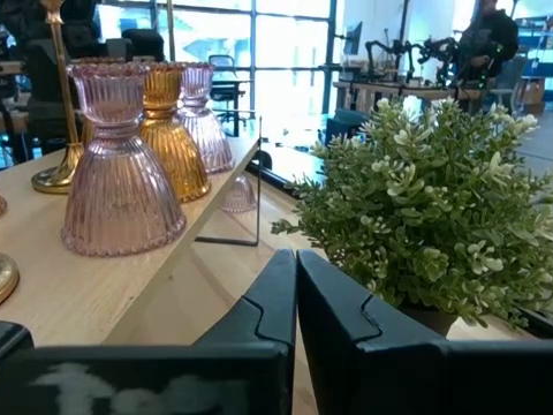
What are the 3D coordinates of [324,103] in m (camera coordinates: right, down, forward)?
(0.536, -1.173, 4.245)

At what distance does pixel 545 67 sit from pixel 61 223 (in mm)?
5054

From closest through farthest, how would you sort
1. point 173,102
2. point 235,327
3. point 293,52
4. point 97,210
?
point 235,327 < point 97,210 < point 173,102 < point 293,52

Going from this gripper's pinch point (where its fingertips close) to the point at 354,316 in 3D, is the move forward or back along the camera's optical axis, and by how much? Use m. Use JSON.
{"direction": "back", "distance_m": 0.041}

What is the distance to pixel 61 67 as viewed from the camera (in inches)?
12.97

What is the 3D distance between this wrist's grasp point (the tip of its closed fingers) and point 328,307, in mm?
35

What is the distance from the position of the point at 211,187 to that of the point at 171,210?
8.5 centimetres

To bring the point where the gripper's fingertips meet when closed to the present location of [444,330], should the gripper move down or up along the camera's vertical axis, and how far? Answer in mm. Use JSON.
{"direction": "down", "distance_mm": 62}

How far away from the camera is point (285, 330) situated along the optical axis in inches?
2.49

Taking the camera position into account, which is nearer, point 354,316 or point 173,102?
point 354,316

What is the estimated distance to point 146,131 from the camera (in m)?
0.256

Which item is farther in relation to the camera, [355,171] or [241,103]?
[241,103]

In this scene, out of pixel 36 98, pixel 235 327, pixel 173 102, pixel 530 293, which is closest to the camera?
pixel 235 327

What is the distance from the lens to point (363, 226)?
241mm

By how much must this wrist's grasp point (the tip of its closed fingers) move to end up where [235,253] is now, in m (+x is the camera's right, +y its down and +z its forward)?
(-0.063, 0.042, 0.391)

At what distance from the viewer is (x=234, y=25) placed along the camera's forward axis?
417.4 cm

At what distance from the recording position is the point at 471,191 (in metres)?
0.220

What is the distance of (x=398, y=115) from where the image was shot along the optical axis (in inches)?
9.24

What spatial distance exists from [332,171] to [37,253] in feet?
0.617

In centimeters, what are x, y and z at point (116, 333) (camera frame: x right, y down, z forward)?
(-6.1, 4.8, 14.1)

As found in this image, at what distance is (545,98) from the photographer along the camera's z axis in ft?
13.407

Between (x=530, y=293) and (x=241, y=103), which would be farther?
(x=241, y=103)

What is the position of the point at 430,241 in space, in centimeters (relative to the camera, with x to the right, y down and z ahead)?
(9.1, 2.0, 22.4)

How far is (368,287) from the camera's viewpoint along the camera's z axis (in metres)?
0.233

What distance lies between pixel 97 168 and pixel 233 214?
419mm

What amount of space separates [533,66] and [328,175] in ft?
15.960
